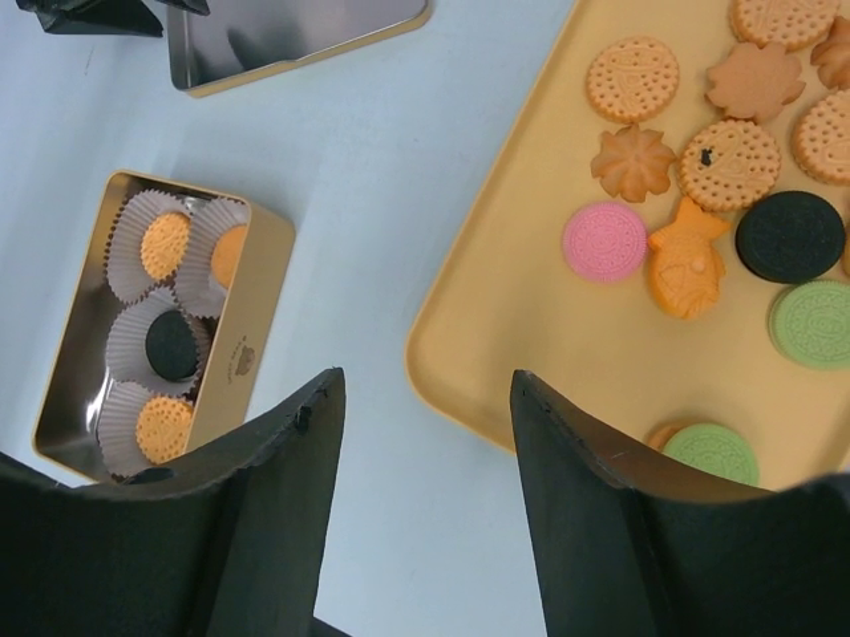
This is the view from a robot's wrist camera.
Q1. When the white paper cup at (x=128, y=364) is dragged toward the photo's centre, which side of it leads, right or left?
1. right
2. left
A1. 1

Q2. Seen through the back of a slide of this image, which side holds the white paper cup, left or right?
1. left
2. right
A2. 2

